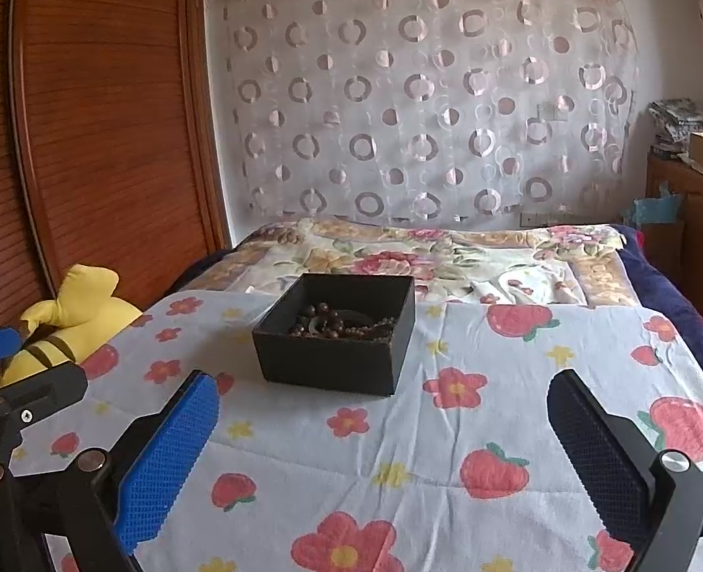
What depth does the camera see the spot at (93,512) at? -> Approx. 5.4cm.
Along the viewing direction, how far away is the spot at (121,301)? -> Approx. 79.0cm.
If you measured from the camera, would the spot at (450,450) or the spot at (123,344) be closer? -> The spot at (450,450).
